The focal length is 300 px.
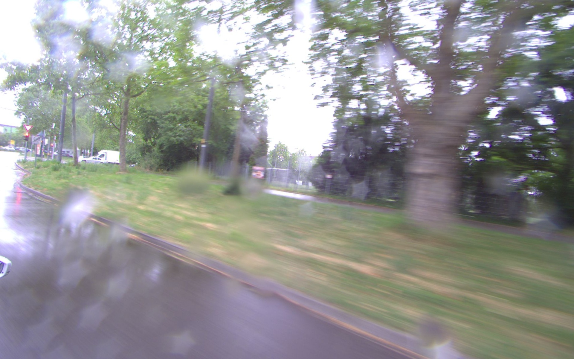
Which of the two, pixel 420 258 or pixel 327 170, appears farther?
pixel 327 170

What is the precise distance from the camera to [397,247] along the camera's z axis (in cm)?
579

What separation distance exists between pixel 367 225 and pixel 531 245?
11.9 ft

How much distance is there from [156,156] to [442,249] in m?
30.5

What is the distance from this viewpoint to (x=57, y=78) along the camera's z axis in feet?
70.4

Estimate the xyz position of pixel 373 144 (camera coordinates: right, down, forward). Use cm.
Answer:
(458, -222, 1579)

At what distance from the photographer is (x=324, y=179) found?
1887 centimetres

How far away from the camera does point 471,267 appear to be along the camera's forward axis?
16.3 feet

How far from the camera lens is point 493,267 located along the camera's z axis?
4.95 metres

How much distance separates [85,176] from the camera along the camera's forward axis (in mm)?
17056

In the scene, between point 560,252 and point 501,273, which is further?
point 560,252

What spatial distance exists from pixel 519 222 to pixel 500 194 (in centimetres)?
156

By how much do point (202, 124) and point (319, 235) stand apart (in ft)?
75.6

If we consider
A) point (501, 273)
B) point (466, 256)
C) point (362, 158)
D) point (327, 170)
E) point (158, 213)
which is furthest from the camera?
point (327, 170)

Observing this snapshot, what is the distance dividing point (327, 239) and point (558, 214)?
1322 centimetres

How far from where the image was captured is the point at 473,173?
1325 cm

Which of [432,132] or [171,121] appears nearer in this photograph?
[432,132]

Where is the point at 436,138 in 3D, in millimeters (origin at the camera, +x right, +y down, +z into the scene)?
(2904, -928, 5804)

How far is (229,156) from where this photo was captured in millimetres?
24575

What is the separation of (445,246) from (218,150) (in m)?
22.4

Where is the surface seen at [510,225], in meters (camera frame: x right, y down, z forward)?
(9.51, 1.58, 12.65)

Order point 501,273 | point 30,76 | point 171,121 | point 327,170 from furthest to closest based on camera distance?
point 171,121
point 30,76
point 327,170
point 501,273

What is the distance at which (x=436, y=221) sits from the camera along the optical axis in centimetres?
595
